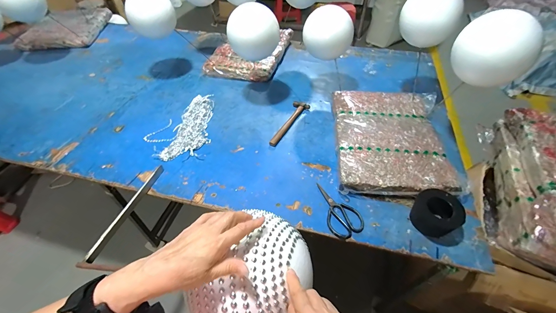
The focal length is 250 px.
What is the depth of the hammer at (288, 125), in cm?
99.9
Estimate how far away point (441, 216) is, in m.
0.636
